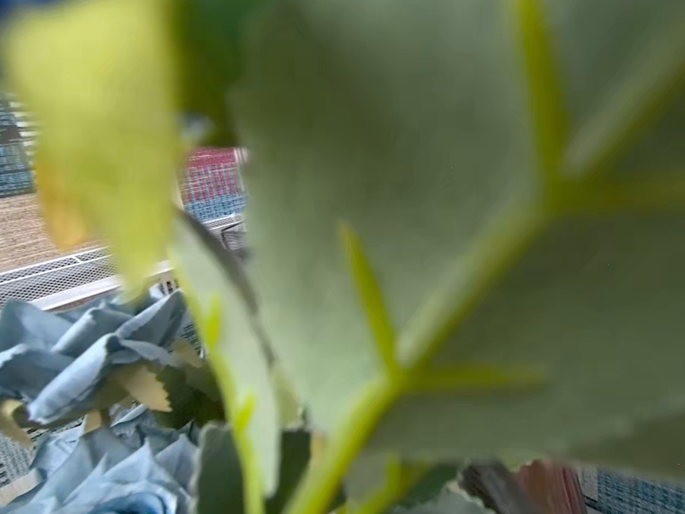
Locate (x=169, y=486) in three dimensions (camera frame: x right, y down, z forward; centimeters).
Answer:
(-5.8, 7.2, 13.2)

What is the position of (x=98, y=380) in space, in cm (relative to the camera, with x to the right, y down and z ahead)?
(-7.9, 3.8, 12.8)

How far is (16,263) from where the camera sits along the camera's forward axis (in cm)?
60.5

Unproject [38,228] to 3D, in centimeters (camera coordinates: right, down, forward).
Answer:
(-48.2, -4.3, 62.0)

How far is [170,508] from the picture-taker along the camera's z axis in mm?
125

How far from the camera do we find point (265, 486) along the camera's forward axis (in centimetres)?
7.1

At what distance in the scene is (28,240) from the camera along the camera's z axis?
61.3 cm

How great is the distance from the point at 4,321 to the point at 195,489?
0.339 feet

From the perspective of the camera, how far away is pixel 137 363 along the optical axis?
0.133 meters

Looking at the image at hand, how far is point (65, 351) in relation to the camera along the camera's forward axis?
129 millimetres

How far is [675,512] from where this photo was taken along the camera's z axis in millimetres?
419

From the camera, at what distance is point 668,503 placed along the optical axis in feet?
1.387

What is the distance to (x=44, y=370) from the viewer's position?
127mm
